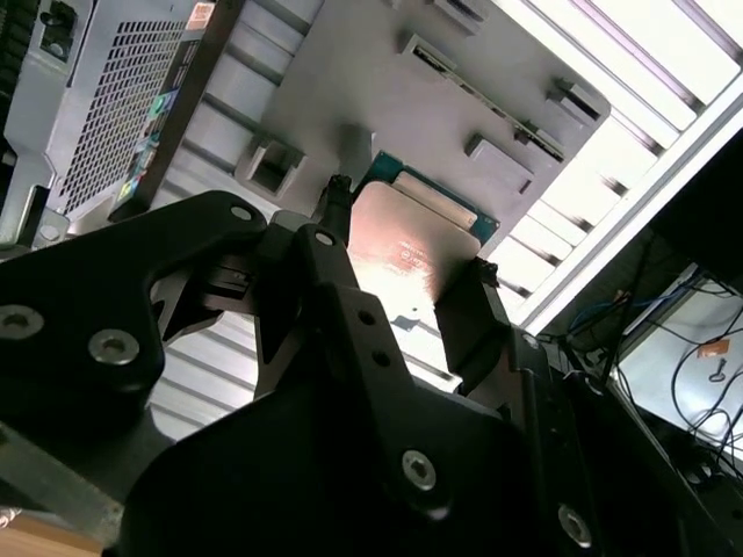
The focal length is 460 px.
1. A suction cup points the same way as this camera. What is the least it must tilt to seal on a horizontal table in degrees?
31
